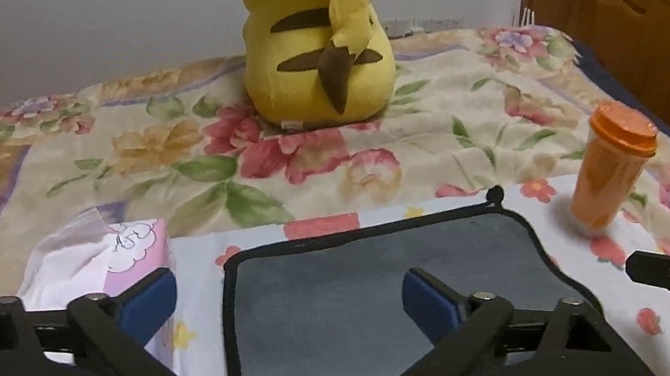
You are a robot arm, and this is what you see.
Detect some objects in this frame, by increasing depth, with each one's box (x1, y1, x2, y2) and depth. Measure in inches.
1. orange plastic cup: [570, 101, 657, 236]; 11.3 in
2. pink tissue box: [103, 219, 174, 369]; 12.1 in

